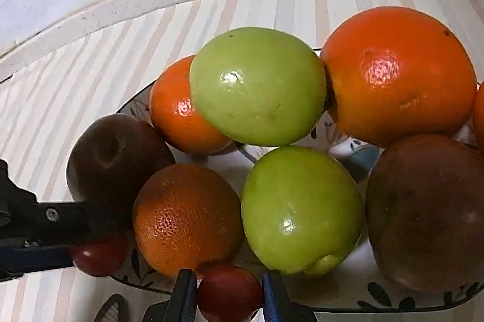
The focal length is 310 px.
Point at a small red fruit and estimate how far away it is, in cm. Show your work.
Position in the image: (229, 292)
Endpoints: (202, 278), (254, 315)
Size in pixels = sqrt((254 - 202)^2 + (315 - 278)^2) = 64 px
Actual size ≈ 2.5 cm
Depth = focal length * actual size / size in pixels = 310 * 2.5 / 64 = 12.1 cm
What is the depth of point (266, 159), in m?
0.134
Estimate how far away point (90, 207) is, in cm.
12.8
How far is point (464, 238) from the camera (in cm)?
8.3
